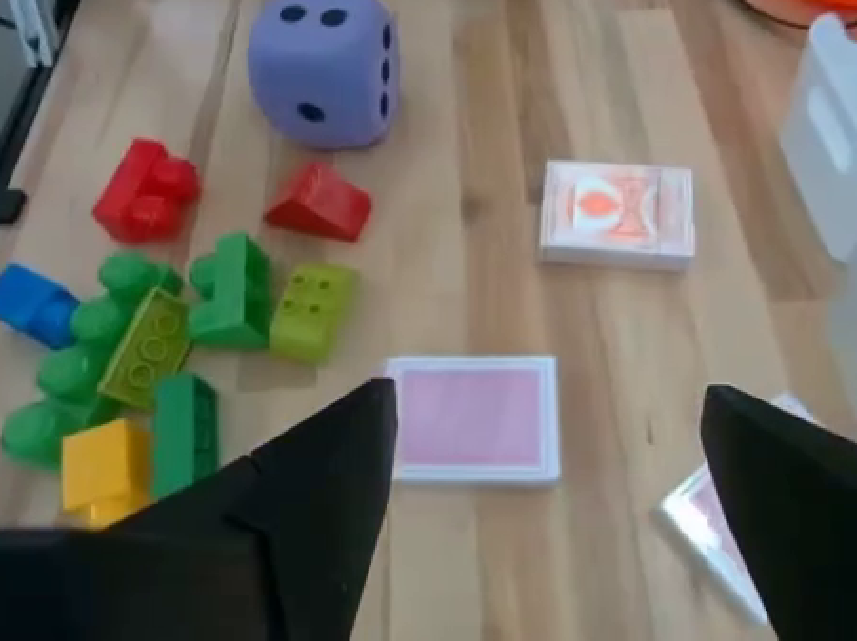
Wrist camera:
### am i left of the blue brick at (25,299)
No.

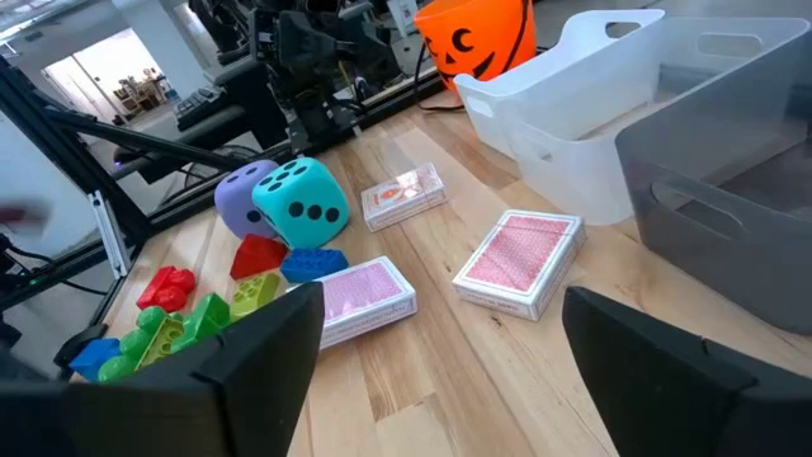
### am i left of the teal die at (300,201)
No.

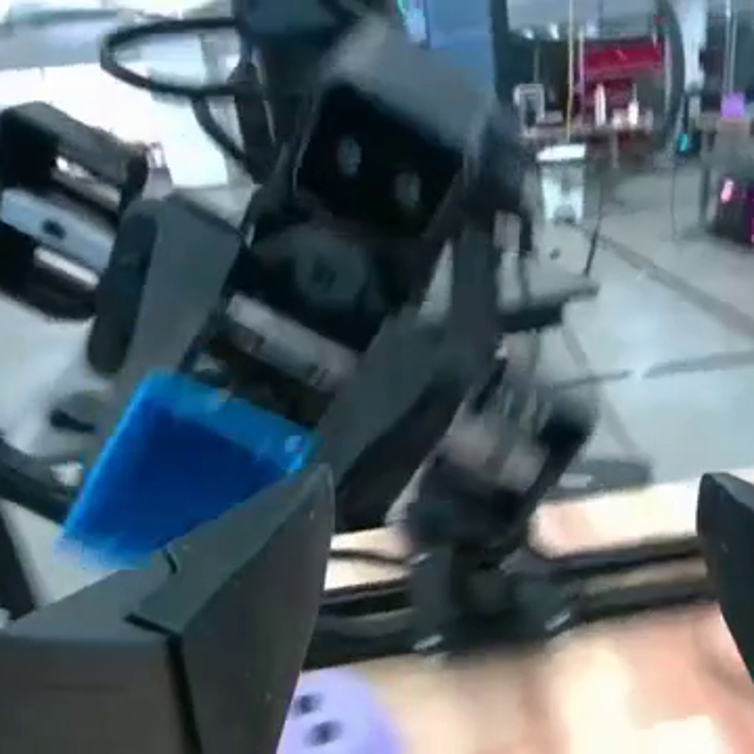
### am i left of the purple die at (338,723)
No.

